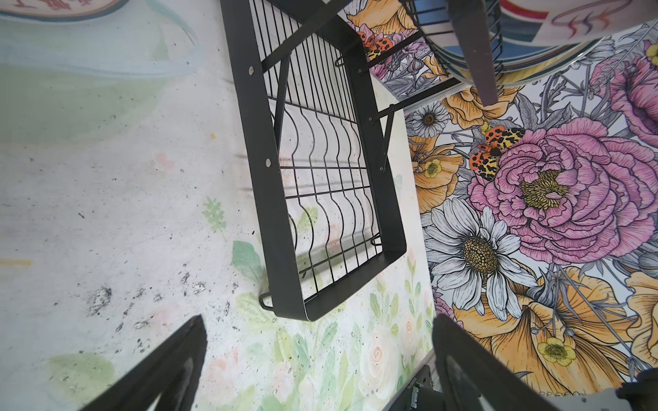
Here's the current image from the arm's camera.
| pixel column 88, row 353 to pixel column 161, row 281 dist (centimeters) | 6 |
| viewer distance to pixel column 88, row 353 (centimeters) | 16 |
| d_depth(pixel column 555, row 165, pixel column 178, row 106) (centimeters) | 36 |
